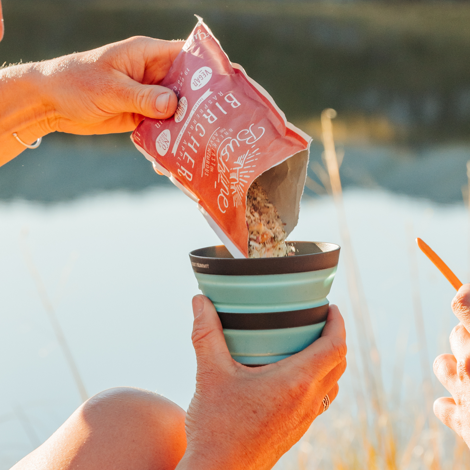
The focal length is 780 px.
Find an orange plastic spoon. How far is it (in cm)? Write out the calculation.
Location: (439, 264)
Opposite edges: (416, 238), (459, 288)
Span in the image = sqrt((459 - 416)^2 + (288 - 238)^2) = 66 px
Actual span ≈ 5.1 cm
Depth = focal length * actual span / span in the image = 780 * 5.1 / 66 = 60.3 cm
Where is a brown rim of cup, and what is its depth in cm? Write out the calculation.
Location: (267, 265)
Opposite edges: (192, 264), (339, 255)
Span in the image = sqrt((339 - 192)^2 + (264 - 255)^2) = 147 px
Actual span ≈ 10.7 cm
Depth = focal length * actual span / span in the image = 780 * 10.7 / 147 = 56.8 cm
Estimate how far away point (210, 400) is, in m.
0.553
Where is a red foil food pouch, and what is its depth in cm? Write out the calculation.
Location: (225, 140)
Opposite edges: (181, 50), (287, 232)
Span in the image = sqrt((287 - 181)^2 + (232 - 50)^2) = 211 px
Actual span ≈ 16.7 cm
Depth = focal length * actual span / span in the image = 780 * 16.7 / 211 = 61.7 cm
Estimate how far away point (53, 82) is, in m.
0.711
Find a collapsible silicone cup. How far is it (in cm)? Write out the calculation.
Location: (268, 298)
Opposite edges: (203, 293), (327, 293)
Span in the image = 327 - 203 = 124 px
Actual span ≈ 9.2 cm
Depth = focal length * actual span / span in the image = 780 * 9.2 / 124 = 57.9 cm
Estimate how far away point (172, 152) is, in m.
0.635
